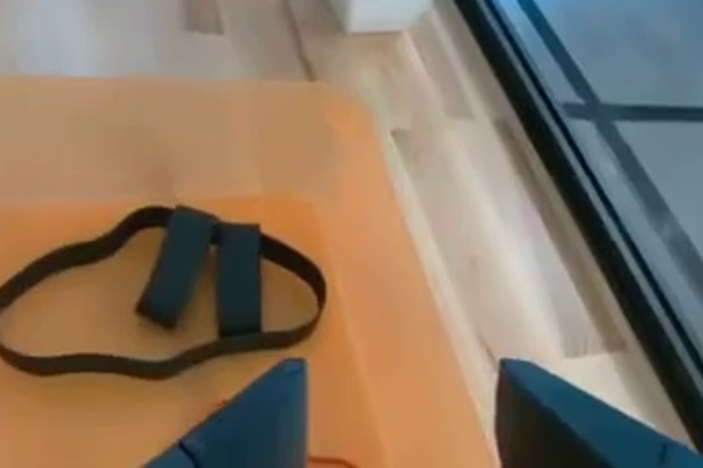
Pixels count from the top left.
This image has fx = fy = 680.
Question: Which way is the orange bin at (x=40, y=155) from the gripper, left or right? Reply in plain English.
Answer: Relative to my fingers, the orange bin at (x=40, y=155) is on my left.

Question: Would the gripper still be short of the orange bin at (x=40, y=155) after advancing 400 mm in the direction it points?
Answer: no

